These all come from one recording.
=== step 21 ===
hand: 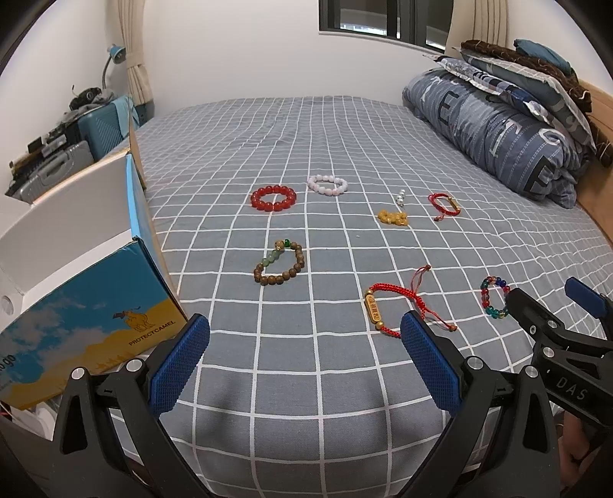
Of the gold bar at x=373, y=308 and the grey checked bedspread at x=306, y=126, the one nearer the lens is the gold bar.
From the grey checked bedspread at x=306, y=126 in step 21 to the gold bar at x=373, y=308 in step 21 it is 755mm.
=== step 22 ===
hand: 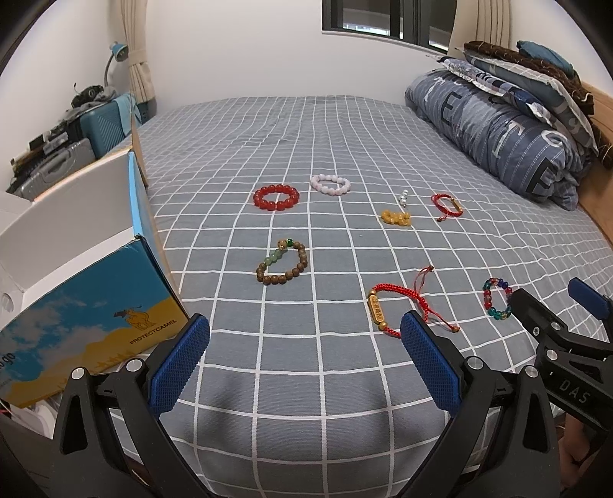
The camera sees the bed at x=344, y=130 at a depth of 744mm.
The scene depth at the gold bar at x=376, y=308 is 211mm.
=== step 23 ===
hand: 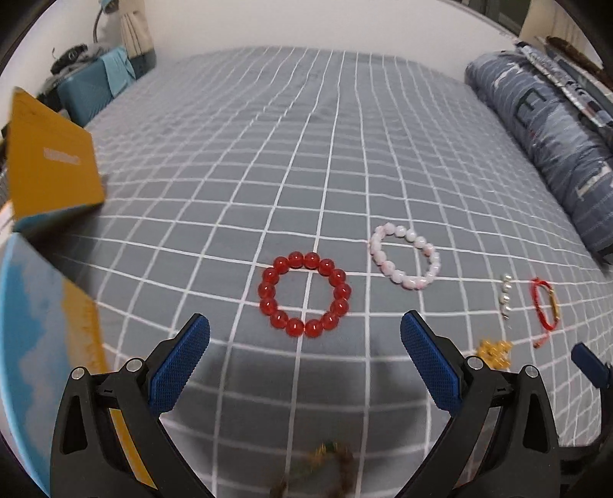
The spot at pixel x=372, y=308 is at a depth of 179mm.
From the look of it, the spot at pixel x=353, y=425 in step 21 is 133mm from the camera.
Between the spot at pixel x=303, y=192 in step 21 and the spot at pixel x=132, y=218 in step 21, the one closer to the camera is the spot at pixel x=132, y=218 in step 21.
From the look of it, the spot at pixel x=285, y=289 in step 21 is 237mm from the camera.
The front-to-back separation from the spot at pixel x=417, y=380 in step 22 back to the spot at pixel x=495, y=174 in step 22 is 407mm.
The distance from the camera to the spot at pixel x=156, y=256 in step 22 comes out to 158mm.
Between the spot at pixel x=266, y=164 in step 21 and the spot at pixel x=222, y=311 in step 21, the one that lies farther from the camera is the spot at pixel x=266, y=164 in step 21.
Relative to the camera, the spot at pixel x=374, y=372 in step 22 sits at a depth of 166mm.
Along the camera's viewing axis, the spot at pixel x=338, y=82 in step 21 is 970mm out.
